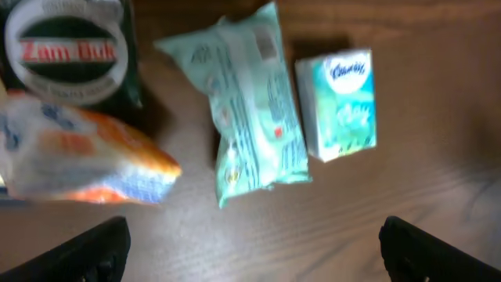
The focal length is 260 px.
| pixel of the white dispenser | Not in this picture. |
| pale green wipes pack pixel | <254, 117> |
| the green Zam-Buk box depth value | 12.9 centimeters. |
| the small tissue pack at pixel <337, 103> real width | 5.3 centimeters. |
